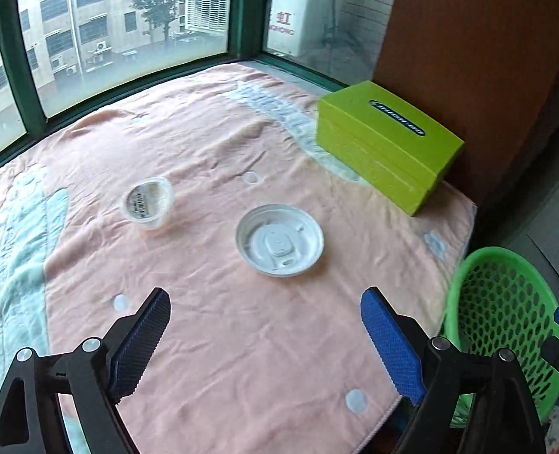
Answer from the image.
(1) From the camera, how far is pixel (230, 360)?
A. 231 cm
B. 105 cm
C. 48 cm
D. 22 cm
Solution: D. 22 cm
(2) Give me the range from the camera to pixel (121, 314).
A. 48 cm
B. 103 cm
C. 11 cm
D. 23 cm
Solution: D. 23 cm
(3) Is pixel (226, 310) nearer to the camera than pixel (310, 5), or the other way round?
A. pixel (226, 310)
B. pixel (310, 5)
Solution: A. pixel (226, 310)
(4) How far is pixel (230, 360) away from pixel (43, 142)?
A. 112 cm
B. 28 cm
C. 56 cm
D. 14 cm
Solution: C. 56 cm
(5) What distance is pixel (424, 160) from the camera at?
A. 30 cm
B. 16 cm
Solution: A. 30 cm
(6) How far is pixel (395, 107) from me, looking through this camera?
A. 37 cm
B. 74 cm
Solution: A. 37 cm
